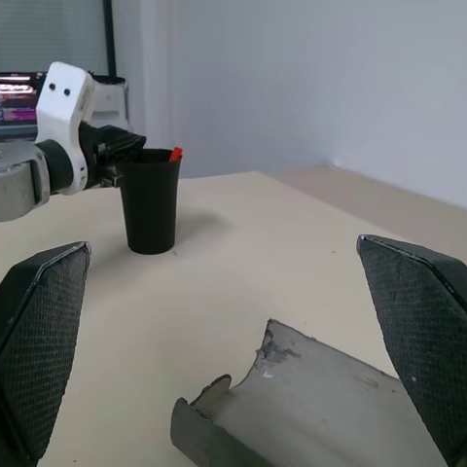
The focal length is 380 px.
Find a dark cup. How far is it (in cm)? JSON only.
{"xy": [152, 228], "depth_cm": 44.8}
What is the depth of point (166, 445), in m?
0.234
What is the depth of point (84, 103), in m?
0.338
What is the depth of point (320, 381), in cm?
25.9
